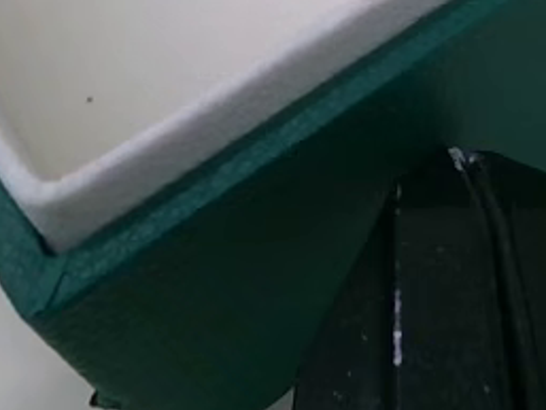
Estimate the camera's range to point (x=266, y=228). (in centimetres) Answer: 8.4 cm
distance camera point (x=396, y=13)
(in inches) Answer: 3.1 in
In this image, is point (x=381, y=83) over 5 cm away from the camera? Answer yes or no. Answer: yes
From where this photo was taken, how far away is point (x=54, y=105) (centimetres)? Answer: 14.9 cm
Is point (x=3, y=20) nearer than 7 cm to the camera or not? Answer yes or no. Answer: no
